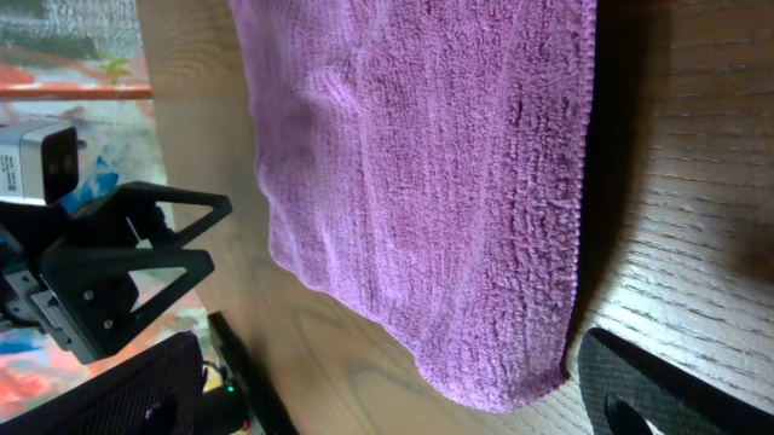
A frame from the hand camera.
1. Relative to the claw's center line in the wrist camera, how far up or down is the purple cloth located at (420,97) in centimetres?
4.7 cm up
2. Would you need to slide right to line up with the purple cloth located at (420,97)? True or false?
true
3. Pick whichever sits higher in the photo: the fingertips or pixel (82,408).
the fingertips
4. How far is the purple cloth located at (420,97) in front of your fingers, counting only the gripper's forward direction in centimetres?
roughly 10.4 cm
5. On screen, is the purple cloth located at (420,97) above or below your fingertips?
above
